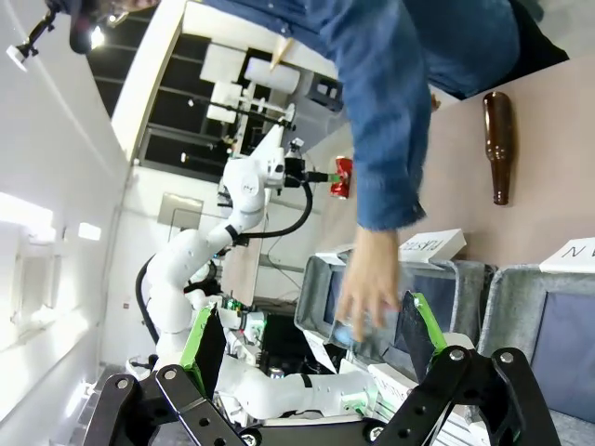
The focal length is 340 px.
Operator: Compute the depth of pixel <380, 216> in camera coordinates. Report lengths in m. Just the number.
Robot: 0.403
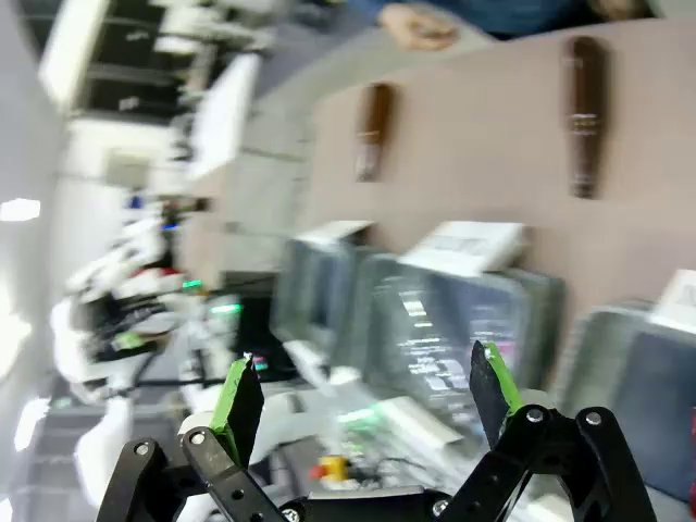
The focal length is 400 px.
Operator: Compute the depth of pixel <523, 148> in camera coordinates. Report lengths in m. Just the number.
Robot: 0.422
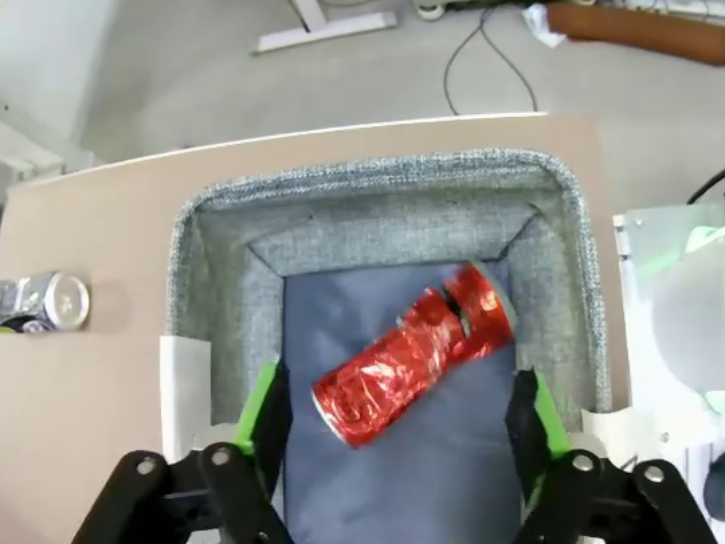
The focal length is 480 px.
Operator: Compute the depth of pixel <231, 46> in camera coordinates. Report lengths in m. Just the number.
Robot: 1.398
